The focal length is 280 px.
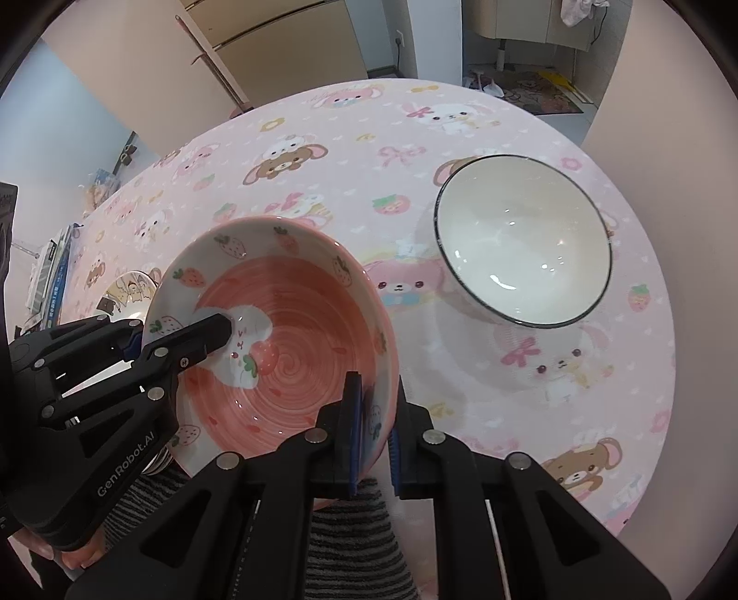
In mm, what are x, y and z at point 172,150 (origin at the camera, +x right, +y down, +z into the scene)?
(-1319, -1070, 1355)

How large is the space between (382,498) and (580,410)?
0.156m

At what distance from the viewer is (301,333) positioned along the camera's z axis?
149 millimetres

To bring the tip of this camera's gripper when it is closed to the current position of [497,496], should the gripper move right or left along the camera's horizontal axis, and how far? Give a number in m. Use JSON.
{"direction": "right", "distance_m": 0.035}

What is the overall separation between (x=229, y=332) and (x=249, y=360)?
20 millimetres

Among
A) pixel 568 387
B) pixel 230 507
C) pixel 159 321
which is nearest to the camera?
pixel 230 507

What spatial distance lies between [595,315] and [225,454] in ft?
0.807

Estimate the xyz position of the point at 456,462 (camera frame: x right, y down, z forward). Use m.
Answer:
(0.024, 0.042, 0.066)

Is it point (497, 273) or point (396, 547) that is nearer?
point (396, 547)

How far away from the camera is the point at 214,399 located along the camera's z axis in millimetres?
138

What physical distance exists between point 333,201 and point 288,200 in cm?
4.7

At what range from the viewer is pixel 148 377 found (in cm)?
8.5

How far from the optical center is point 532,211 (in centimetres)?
16.5

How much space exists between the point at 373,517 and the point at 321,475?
12.0cm

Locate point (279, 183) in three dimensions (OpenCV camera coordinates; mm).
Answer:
(-91, -128, 262)

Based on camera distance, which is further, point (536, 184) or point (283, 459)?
point (536, 184)

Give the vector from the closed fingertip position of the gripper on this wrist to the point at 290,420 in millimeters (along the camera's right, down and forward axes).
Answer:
(-44, 26, 16)

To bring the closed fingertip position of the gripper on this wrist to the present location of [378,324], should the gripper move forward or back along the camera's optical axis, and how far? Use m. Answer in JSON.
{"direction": "back", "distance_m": 0.030}

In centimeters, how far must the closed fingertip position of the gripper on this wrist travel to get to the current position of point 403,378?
6.6

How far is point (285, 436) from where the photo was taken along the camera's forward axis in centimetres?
14.1

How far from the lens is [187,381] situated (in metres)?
0.129

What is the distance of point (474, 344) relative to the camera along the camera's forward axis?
0.611 feet

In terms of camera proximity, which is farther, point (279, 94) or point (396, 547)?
point (279, 94)

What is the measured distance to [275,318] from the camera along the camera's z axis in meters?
0.150

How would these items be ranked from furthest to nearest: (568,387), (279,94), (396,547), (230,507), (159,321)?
(279,94)
(568,387)
(396,547)
(159,321)
(230,507)

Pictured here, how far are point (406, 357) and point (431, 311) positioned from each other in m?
0.037

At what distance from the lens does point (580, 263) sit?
0.140 meters
